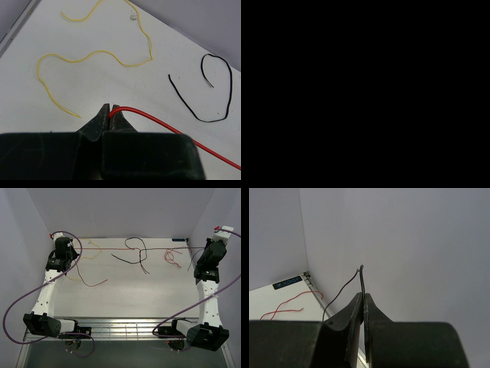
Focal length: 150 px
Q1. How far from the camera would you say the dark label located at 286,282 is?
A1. approximately 61.3 cm

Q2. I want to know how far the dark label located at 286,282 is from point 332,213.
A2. approximately 40.9 cm

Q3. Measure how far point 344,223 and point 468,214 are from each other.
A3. approximately 24.5 cm

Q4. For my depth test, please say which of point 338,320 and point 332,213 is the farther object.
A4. point 332,213

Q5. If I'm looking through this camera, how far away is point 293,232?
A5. approximately 51.6 cm

